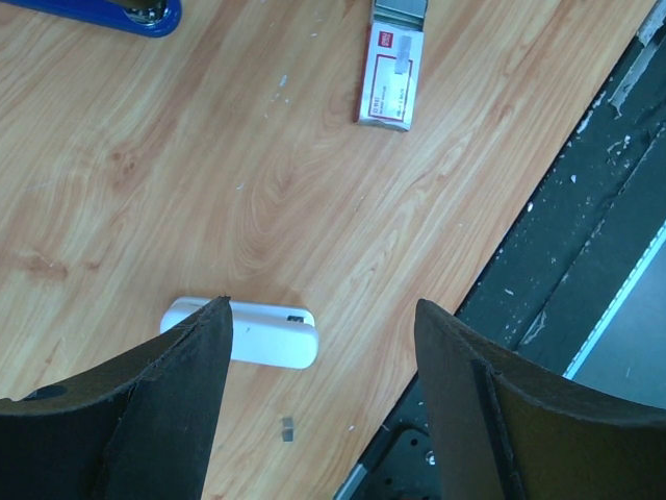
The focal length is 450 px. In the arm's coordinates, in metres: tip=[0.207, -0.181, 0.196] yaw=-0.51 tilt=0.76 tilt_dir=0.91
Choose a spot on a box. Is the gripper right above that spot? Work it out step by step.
Box: pixel (402, 33)
Spot straight below the gripper: (287, 241)
Offset right in the image ≈ 0.079 m
Offset up in the image ≈ 0.147 m
Image right, in the arm's axes = (cos(yaw), sin(yaw)) = (cos(-0.51), sin(-0.51)) = (0.873, -0.488)
Image up, in the arm's axes = (-sin(yaw), cos(yaw)) = (0.488, 0.873)
Move = offset right × image right + offset up × image up = 0.079 × (0.873, -0.488) + 0.147 × (0.488, 0.873) = (0.141, 0.090) m
New position = tip + move = (0.207, -0.181) + (0.141, 0.090) = (0.348, -0.091) m
Distance to move = √(0.141² + 0.090²) = 0.167 m
Lined up (within 0.02 m)? 0.167 ≥ 0.02, so no
